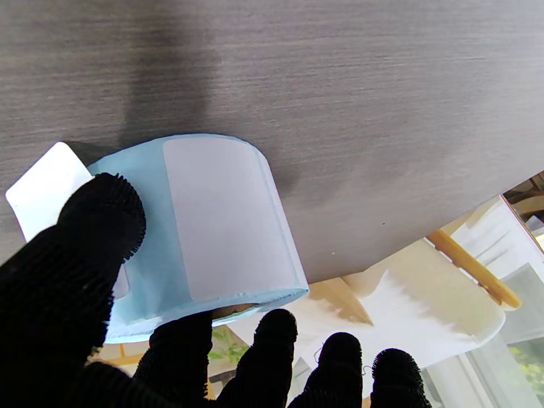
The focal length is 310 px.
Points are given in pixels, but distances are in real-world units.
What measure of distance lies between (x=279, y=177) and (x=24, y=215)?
0.115 metres

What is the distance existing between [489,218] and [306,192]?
1.304 ft

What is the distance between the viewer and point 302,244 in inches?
11.69

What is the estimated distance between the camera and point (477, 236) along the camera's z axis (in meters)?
0.484

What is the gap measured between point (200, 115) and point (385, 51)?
65 mm

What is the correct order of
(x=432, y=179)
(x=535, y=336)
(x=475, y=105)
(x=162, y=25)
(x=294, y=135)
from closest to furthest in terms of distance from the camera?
(x=162, y=25), (x=294, y=135), (x=475, y=105), (x=432, y=179), (x=535, y=336)

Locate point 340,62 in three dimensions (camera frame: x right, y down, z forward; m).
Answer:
(0.022, -0.046, 0.106)

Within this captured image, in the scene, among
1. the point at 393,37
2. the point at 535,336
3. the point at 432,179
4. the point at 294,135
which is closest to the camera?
the point at 393,37

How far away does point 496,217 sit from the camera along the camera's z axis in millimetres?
463

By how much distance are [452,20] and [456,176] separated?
0.541ft

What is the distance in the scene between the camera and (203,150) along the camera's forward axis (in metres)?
0.110

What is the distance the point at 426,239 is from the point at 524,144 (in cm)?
30.1

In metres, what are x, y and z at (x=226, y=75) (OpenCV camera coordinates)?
(-0.014, -0.039, 0.095)

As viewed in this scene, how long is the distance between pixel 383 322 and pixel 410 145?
1.298 ft

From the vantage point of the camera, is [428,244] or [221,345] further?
[428,244]

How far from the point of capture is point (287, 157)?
150 millimetres

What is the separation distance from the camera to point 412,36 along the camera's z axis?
0.350 feet

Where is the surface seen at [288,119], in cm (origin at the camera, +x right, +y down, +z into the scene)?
(0.6, -3.3, 12.4)

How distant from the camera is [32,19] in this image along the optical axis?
6.4 cm

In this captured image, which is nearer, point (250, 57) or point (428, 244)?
point (250, 57)

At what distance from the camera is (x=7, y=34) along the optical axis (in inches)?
2.54

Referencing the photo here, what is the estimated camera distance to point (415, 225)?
1.151ft

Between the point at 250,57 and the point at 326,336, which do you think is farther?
the point at 326,336
